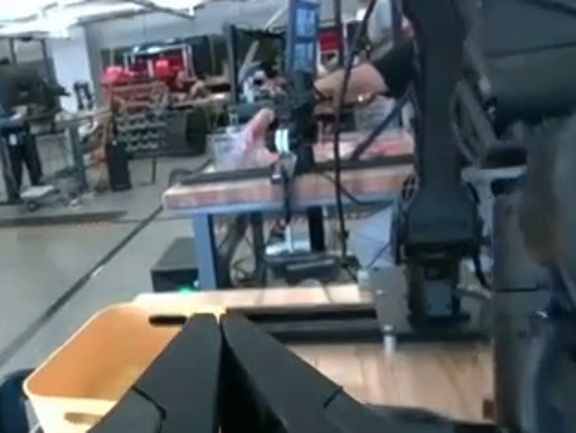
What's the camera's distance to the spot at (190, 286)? roughly 203 centimeters
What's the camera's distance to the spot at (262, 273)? roughly 260 centimeters
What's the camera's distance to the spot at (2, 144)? roughly 509 centimeters
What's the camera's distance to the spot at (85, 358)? roughly 58 centimeters
